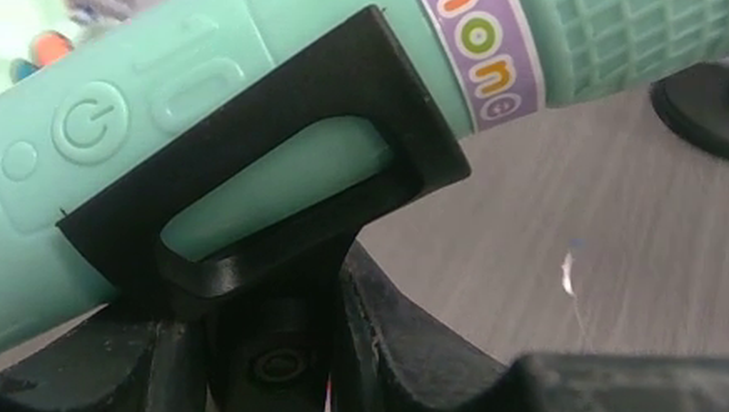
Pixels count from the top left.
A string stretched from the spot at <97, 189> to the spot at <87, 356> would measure 0.8 inches.
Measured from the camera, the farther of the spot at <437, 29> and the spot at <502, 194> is the spot at <502, 194>.
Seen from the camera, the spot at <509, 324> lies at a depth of 16.2 inches.
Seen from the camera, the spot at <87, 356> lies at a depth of 3.2 inches.
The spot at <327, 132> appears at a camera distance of 3.1 inches.
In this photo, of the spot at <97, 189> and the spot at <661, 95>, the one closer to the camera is the spot at <97, 189>.
